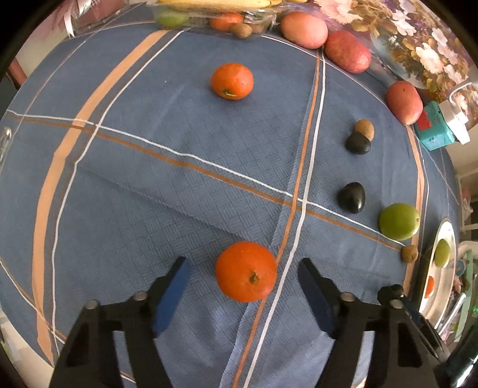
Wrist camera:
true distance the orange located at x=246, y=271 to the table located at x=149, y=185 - 9 centimeters
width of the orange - 4 centimeters
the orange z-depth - 10 centimeters
